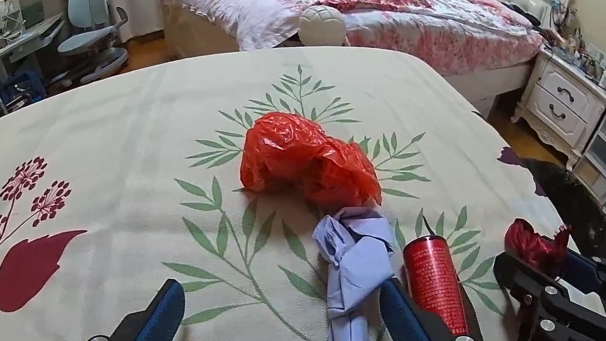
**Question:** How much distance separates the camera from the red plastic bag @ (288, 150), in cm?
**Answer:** 13.6 cm, roughly.

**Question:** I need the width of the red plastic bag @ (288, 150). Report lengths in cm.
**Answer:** I'd estimate 3.5 cm.

